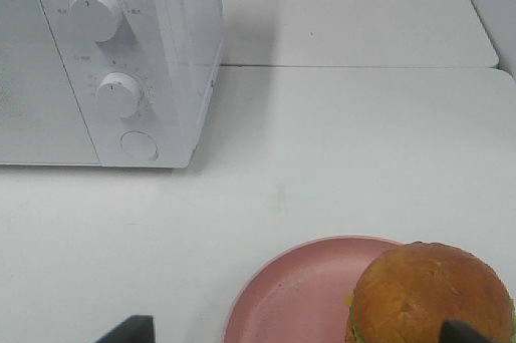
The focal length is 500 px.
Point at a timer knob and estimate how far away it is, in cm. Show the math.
Pixel: (117, 95)
Endpoints: (111, 116), (125, 74)
Span in pixels = sqrt((125 - 111)**2 + (116 - 74)**2) = 44 px
Physical span ~ 4.1 cm
Depth = focal length * physical span / span in pixels = 500 * 4.1 / 44 = 46.6 cm
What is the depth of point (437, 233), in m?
0.482
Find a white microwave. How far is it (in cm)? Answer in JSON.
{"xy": [91, 82], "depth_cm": 45.8}
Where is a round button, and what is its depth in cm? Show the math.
Pixel: (95, 19)
Endpoints: (71, 21), (120, 21)
Span in pixels = 120 - 71 = 49 px
Physical span ~ 3.8 cm
Depth = focal length * physical span / span in pixels = 500 * 3.8 / 49 = 38.8 cm
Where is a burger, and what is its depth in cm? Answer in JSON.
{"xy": [419, 285], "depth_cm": 31.8}
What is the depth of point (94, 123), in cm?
49.1
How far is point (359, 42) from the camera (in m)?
0.750
